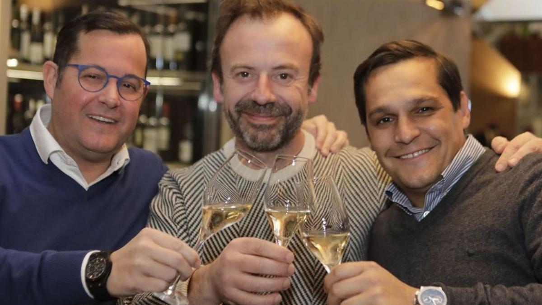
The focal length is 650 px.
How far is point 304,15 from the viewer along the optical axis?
2.26 m

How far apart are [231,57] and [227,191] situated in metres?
0.77

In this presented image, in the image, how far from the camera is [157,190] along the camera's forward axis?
2240 mm

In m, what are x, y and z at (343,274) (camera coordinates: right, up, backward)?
(0.16, -0.26, -1.39)

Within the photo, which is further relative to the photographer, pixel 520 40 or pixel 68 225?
pixel 520 40

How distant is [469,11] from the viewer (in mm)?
4941

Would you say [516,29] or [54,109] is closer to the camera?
[54,109]

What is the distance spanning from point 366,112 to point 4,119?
1.68 m

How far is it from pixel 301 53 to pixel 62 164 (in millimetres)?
861

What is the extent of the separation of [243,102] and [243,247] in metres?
0.73

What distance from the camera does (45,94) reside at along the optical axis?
11.4 feet

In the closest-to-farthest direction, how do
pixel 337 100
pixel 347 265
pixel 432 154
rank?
1. pixel 347 265
2. pixel 432 154
3. pixel 337 100

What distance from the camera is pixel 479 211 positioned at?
1775 mm

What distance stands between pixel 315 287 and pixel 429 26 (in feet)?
8.76

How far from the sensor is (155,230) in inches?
57.7

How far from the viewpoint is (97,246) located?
2020 mm

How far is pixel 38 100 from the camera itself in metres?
3.41

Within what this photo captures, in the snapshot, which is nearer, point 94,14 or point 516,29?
point 94,14

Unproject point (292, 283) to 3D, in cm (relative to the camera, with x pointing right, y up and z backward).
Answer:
(7, -41, -200)

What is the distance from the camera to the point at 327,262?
1.44 m

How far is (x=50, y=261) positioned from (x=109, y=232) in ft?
1.44

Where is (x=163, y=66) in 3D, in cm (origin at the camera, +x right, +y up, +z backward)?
(-69, 56, -418)

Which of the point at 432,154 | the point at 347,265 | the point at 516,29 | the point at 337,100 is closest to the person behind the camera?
the point at 347,265
